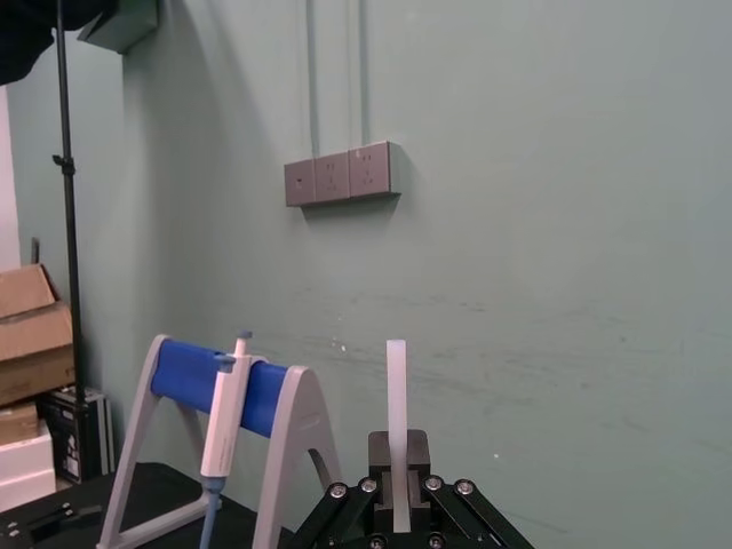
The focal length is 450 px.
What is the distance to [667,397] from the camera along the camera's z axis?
0.56 m

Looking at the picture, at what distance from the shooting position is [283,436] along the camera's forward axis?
0.42 meters

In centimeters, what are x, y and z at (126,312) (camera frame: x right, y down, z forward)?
(-80.4, 10.2, 147.6)

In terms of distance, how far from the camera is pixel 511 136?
26.28 inches

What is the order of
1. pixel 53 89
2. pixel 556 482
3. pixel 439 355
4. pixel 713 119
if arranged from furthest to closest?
pixel 53 89 > pixel 439 355 > pixel 556 482 > pixel 713 119

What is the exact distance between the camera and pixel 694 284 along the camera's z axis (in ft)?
1.78

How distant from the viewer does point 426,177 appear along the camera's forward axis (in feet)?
2.49

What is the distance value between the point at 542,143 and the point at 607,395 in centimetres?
36.2

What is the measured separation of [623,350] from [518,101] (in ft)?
1.25

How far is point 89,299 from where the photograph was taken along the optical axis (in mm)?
1654

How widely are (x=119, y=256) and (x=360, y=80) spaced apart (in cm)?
108.3

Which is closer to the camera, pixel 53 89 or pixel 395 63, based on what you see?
pixel 395 63

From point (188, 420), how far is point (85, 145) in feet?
4.57

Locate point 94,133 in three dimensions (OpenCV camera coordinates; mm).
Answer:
(-960, -517, 1552)

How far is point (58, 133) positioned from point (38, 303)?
0.73 metres

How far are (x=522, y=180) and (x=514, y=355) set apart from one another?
26.3 centimetres

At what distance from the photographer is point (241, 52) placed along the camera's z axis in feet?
3.39

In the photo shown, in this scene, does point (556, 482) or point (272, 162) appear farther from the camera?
point (272, 162)

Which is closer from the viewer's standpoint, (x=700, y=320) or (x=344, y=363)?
(x=700, y=320)

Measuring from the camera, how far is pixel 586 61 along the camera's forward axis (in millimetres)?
601

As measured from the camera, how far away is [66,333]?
1.60m

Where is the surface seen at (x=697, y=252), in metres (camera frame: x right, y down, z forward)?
(0.394, -0.036, 0.539)

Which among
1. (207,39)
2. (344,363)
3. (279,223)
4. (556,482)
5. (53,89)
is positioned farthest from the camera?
(53,89)
